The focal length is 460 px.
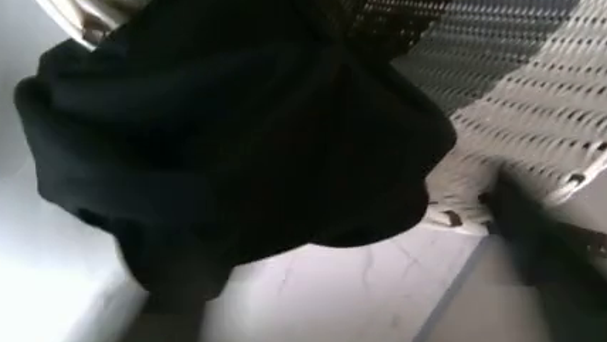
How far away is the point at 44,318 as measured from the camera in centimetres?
59.8

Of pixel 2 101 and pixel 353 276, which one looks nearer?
pixel 2 101

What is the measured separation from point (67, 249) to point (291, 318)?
0.377 meters

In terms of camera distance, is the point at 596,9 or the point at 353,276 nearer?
the point at 596,9

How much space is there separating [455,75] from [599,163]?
0.204 meters

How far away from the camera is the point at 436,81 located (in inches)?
17.84

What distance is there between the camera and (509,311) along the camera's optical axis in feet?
2.880

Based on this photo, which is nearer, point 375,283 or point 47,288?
point 47,288

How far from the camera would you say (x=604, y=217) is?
2.773ft

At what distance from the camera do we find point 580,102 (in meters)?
0.329

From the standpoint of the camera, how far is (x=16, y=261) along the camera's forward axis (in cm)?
56.0

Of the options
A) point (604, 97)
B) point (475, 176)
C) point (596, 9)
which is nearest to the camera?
point (475, 176)

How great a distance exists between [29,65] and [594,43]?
0.558m

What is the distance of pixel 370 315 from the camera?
87.8 cm

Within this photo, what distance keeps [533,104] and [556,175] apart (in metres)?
0.108

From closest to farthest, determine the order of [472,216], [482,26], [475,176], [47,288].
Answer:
[472,216]
[475,176]
[482,26]
[47,288]

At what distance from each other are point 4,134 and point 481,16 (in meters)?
0.537

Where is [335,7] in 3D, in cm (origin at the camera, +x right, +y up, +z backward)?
(4.3, 21.6, -61.3)

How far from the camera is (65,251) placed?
0.583 meters

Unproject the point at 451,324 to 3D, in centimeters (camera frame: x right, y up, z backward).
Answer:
(30.9, -32.0, -93.3)

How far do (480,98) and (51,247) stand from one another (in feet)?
1.707

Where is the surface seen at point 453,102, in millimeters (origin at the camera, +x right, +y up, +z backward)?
(133, 60, -403)

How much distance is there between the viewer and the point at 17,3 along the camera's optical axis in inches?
19.05
